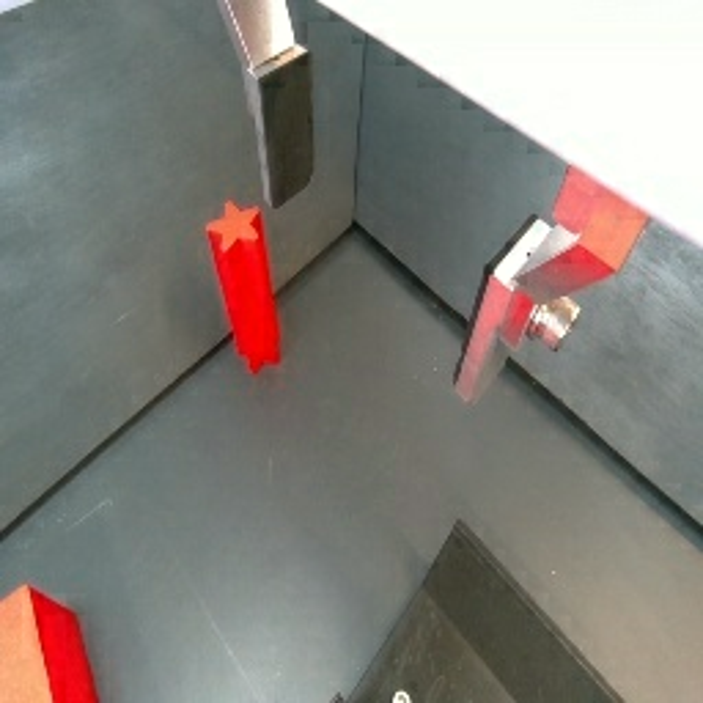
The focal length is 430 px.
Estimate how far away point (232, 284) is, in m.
0.283
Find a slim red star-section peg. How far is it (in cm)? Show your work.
Pixel: (237, 240)
Edge pixels: (224, 290), (270, 283)
Size in the image = √((270 − 224)² + (290 − 283)²) = 47 px
Actual size ≈ 3.1 cm
Distance = focal length × actual size ÷ size in the image = 430 × 3.1 ÷ 47 = 28.4 cm
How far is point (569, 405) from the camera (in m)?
0.312
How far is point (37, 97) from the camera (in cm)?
28.1
